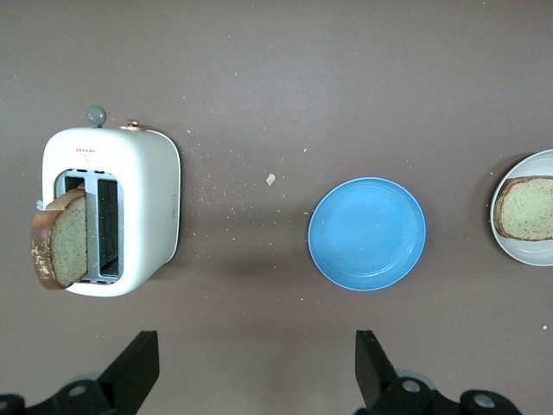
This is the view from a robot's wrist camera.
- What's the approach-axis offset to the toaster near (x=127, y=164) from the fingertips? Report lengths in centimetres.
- Around 25.5 cm forward.
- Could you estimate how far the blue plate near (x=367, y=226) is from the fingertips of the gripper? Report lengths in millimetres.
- I'd put it at 446 mm.
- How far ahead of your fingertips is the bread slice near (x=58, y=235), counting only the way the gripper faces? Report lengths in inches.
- About 8.1 in.
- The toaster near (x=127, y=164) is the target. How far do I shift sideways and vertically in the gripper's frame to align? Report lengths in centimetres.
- Shift 17.7 cm to the left and 9.8 cm up.
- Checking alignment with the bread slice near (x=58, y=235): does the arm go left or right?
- Easy: left.
